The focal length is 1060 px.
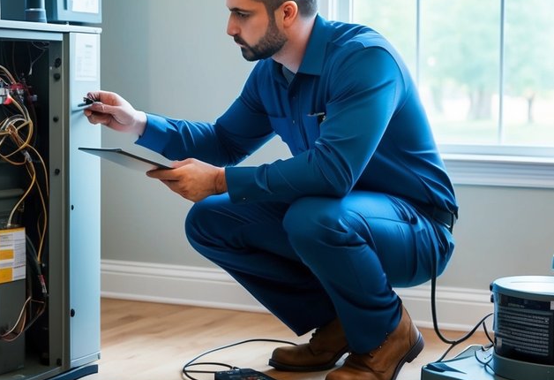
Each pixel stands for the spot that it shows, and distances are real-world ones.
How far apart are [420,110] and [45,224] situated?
3.54 ft

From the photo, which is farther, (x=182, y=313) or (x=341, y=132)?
(x=182, y=313)

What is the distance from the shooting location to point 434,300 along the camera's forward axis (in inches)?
123

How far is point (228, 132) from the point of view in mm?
3176

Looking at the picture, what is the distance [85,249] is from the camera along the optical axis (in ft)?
9.56

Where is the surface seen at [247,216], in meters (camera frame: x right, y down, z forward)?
(-0.08, 0.07, 3.02)

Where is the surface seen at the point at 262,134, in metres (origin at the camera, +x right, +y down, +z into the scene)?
(-0.04, -0.17, 3.21)

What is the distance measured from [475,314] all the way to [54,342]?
149 cm

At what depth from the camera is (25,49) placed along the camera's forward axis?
2.85 m

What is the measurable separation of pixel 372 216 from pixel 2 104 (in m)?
1.01

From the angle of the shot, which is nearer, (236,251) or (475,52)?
(236,251)

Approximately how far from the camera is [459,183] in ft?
11.9

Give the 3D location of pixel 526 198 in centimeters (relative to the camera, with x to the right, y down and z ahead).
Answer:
(82, 3, 357)

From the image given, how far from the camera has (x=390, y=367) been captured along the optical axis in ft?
9.37

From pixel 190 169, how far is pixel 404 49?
4.38 ft

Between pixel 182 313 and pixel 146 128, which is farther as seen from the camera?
pixel 182 313

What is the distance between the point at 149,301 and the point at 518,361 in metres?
1.83

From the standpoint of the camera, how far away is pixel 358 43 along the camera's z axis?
2.79 m

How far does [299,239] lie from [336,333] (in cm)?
45

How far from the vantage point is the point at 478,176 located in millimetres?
3614

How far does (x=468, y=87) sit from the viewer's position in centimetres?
370
